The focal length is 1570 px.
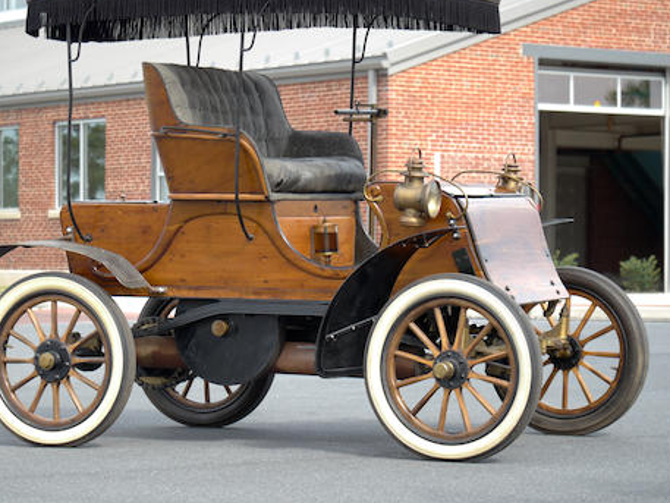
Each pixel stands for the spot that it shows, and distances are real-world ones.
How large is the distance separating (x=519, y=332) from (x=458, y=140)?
17.0m

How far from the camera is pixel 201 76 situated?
8613mm

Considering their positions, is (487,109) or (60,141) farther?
(60,141)

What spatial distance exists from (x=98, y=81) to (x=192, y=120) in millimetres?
20515

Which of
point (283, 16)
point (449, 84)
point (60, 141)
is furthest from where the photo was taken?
point (60, 141)

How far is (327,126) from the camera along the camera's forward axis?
80.2 ft

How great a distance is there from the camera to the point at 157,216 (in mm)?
8217

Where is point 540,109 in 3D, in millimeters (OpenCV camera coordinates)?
(3249, -2251, 25086)

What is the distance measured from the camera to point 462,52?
23.9 meters

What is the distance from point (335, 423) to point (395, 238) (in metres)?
1.84

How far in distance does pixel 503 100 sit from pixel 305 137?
15.5 m

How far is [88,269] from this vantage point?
8474 millimetres

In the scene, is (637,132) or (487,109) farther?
(637,132)

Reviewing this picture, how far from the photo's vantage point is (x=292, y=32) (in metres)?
27.2

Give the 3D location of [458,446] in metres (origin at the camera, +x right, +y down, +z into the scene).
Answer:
(0.56, 0.89, 7.21)

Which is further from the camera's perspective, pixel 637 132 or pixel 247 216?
pixel 637 132

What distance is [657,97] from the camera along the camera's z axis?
26.4m

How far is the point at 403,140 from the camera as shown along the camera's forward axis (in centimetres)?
2340

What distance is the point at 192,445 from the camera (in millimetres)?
8152

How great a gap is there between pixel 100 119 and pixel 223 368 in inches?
833

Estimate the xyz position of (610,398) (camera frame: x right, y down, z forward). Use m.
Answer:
(1.44, 0.76, 8.23)

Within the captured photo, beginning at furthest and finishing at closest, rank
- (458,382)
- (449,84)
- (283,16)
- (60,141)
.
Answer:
(60,141), (449,84), (283,16), (458,382)

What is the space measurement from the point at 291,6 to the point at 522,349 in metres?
2.20
